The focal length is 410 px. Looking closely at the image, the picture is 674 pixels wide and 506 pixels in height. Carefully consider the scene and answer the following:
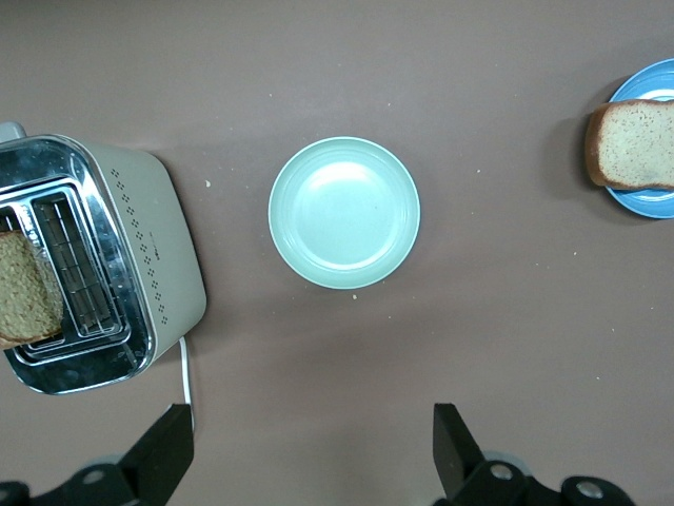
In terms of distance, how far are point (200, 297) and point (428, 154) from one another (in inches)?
14.04

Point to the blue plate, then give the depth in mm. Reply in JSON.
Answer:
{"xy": [645, 201], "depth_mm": 534}

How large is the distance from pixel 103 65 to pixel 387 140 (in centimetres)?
38.2

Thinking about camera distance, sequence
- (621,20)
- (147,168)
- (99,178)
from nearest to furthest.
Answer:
(99,178) → (147,168) → (621,20)

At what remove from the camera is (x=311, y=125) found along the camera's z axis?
537 millimetres

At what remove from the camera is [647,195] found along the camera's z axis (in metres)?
0.54

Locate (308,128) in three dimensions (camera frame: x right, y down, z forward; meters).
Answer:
(-0.043, -0.170, 0.537)

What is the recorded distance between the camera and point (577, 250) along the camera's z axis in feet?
1.84

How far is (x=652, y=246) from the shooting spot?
558mm

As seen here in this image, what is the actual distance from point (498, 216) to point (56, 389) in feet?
1.82

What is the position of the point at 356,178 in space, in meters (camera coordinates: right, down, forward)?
(0.021, -0.104, 0.539)

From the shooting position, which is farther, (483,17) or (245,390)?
(245,390)

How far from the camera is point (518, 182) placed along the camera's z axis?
1.792ft

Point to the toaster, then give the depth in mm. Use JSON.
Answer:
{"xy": [159, 242], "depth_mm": 454}

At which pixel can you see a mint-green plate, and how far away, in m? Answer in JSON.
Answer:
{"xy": [344, 211], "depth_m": 0.548}

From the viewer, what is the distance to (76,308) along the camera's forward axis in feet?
1.32

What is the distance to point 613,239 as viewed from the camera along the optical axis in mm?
557

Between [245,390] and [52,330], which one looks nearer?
[52,330]

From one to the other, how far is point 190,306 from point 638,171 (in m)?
0.58

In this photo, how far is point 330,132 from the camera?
0.54 metres
